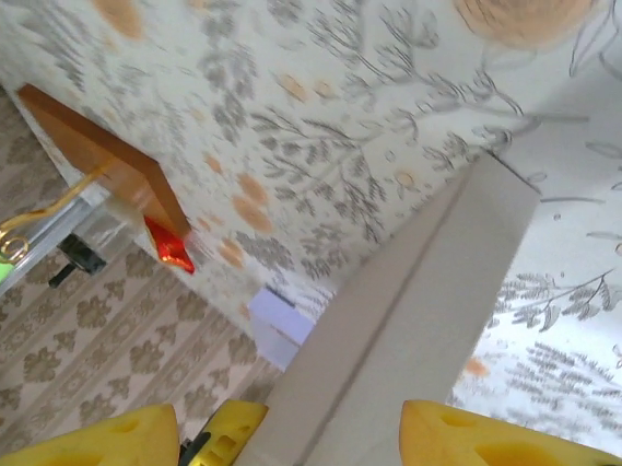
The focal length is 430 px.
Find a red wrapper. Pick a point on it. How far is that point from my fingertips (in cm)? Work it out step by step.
Where the fingertips would meet: at (289, 422), depth ≈ 9.3 cm
Red wrapper: at (169, 248), depth ≈ 51.7 cm
Ahead = object depth − fingertip depth = 51.7 − 9.3 = 42.4 cm
Right of the fingertips ≈ -13.9 cm
Down from the fingertips ≈ -4.9 cm
Total distance = √(ahead² + right² + down²) = √(42.4² + (-13.9)² + (-4.9)²) = 44.9 cm
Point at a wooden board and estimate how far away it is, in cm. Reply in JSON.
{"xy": [133, 177], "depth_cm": 42.1}
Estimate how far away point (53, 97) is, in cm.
45.1
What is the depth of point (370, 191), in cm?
22.3
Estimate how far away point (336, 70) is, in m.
0.174
